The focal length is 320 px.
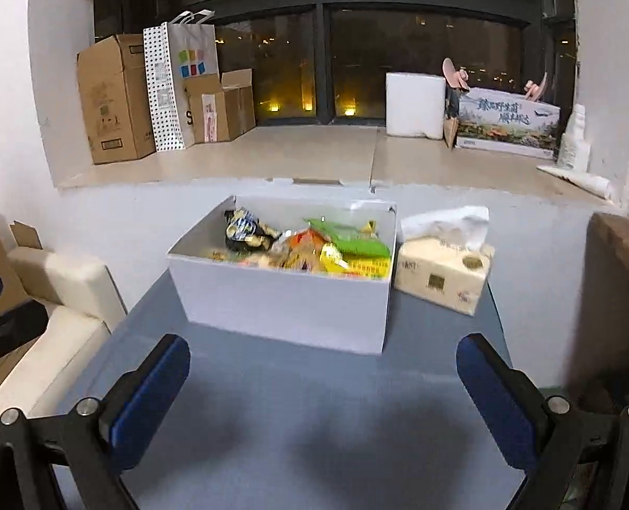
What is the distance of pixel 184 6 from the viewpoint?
87.8cm

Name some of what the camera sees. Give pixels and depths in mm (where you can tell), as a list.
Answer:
- cream cushion (63, 296): 839 mm
- white foam box (415, 105): 779 mm
- dark packet (244, 228): 483 mm
- tissue box (444, 270): 422 mm
- green packet (357, 241): 416 mm
- wide window ledge (315, 160)

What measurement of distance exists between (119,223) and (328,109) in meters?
0.74

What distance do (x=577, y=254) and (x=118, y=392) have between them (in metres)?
0.76

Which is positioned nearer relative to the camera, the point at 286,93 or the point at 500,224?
the point at 500,224

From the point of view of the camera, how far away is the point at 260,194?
606 mm

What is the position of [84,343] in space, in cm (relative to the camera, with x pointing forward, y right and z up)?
(74.7, -67.4, -26.5)

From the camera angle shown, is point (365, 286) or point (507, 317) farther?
point (507, 317)

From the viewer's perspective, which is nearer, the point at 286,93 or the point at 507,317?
the point at 507,317

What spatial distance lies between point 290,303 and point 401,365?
15.7cm

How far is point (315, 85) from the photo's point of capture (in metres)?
0.98

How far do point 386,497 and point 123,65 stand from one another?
105.7cm

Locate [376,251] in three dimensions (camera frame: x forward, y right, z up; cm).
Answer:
(40.2, 7.7, 0.4)

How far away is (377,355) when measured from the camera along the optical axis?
38.9 centimetres

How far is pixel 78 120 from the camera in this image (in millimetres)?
765

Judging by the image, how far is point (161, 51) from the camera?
2.313 feet

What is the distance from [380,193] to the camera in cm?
55.6

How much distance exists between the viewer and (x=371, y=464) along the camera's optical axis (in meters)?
0.27
